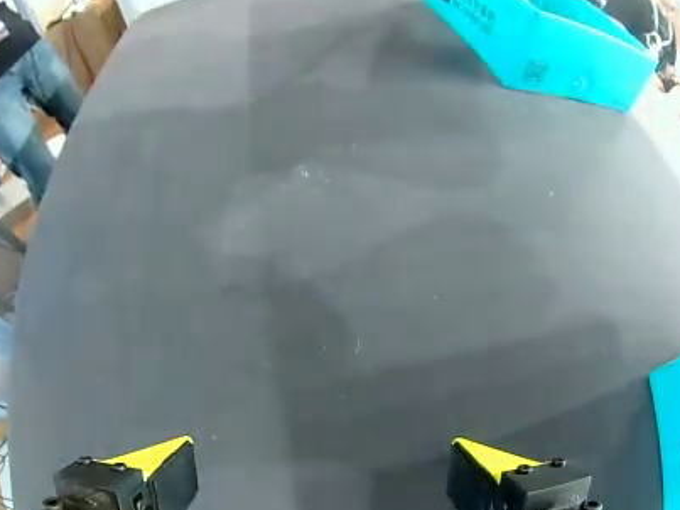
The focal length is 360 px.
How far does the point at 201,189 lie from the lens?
331mm

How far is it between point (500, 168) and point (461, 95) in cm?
13.4

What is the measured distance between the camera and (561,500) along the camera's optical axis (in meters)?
0.052

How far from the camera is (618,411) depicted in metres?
0.226

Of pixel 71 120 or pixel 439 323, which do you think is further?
pixel 71 120

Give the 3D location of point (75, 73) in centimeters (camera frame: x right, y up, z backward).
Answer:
(-148.3, 115.2, -143.8)

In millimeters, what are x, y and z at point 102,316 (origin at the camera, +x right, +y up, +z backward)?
(-214, -47, -265)

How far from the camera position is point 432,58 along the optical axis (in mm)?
467

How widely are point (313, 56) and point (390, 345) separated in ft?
1.369

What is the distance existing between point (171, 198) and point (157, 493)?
1.033ft

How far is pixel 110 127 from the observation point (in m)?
0.400

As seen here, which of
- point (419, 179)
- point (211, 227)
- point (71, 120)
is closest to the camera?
point (211, 227)

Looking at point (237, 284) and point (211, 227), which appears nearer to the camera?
point (237, 284)

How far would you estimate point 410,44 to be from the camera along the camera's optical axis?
0.486 m

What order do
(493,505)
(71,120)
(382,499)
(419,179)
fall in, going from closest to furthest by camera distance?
(493,505) → (382,499) → (419,179) → (71,120)

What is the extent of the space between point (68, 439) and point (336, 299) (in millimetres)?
268

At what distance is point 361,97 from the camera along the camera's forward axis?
40.5 cm

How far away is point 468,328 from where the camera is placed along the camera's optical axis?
265 millimetres

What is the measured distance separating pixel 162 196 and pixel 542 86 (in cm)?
53.3

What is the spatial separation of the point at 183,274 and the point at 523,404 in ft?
0.993

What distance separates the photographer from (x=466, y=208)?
0.322m

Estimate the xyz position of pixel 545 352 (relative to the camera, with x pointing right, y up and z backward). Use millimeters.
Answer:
(175, -74, -255)

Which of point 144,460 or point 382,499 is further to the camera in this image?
point 382,499
